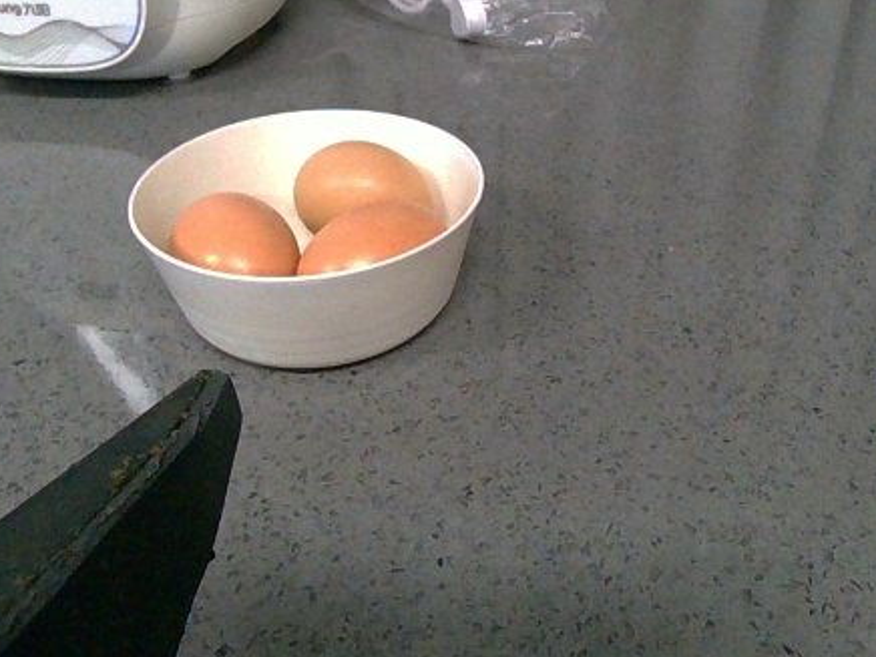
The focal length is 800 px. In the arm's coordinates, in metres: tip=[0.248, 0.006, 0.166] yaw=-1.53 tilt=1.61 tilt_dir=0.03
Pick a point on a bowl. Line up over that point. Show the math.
Bowl: pixel (306, 320)
Going straight down, the gripper lands: below the image
Gap right in the image: about -0.062 m
Gap up in the image: about 0.118 m
Image right, in the arm's axes = (cos(yaw), sin(yaw)) = (cos(-1.53), sin(-1.53)) = (0.041, -0.999)
Image up, in the arm's axes = (-sin(yaw), cos(yaw)) = (0.999, 0.041)
Move = gap right * image right + gap up * image up = -0.062 * (0.041, -0.999) + 0.118 * (0.999, 0.041) = (0.115, 0.067) m
Target = tip + move = (0.248, 0.006) + (0.115, 0.067) = (0.363, 0.073) m
Length of the move = sqrt(0.115^2 + 0.067^2) = 0.133 m
Lined up to begin with (within 0.02 m)? 0.133 >= 0.02, so no
